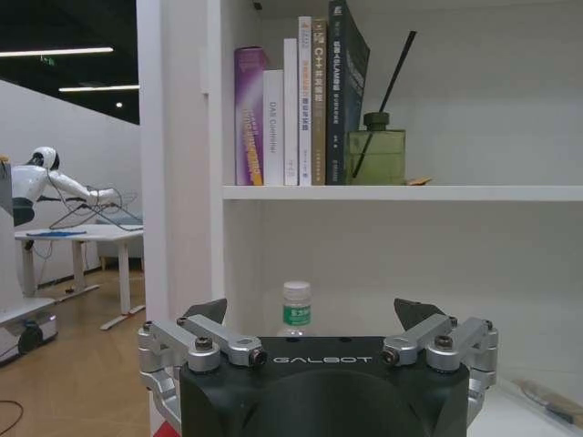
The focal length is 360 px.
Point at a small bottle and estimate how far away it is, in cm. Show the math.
Location: (296, 290)
Opposite edges: (284, 308), (310, 310)
Size in pixels = √((310 − 284)² + (310 − 308)²) = 26 px
Real size ≈ 3.8 cm
Distance from the camera = focal length × real size / size in pixels = 360 × 3.8 / 26 = 52.6 cm
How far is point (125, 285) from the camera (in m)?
3.055
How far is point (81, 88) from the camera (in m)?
5.476
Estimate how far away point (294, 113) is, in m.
0.518
